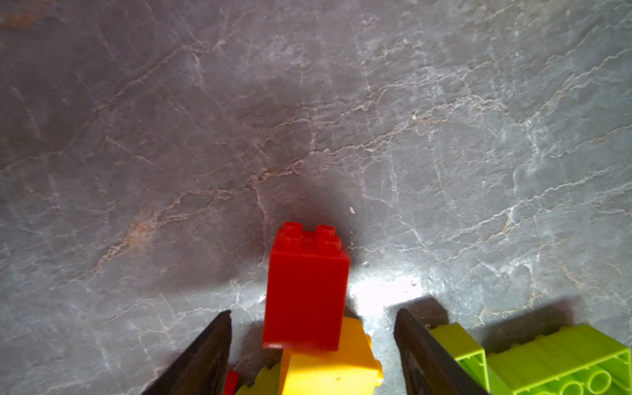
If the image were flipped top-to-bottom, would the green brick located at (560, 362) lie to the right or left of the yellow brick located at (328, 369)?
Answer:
right
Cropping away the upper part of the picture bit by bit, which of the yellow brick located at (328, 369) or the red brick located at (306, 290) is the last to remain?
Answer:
the yellow brick
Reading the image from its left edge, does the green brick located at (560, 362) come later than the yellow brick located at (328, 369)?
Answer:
yes
